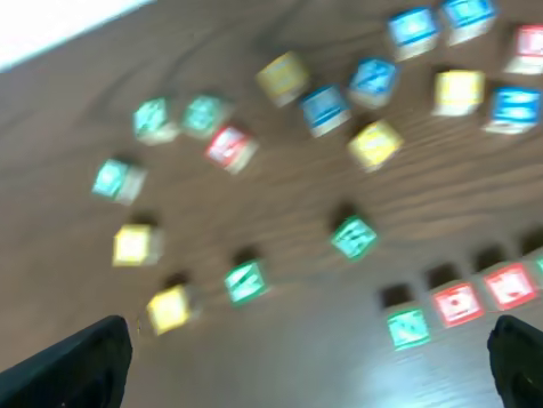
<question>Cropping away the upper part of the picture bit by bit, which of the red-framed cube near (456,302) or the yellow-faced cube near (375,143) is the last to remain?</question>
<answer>the red-framed cube</answer>
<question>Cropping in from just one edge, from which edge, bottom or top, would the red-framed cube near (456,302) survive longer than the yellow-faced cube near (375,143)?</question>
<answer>top</answer>
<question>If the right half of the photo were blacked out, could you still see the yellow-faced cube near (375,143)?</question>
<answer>no</answer>
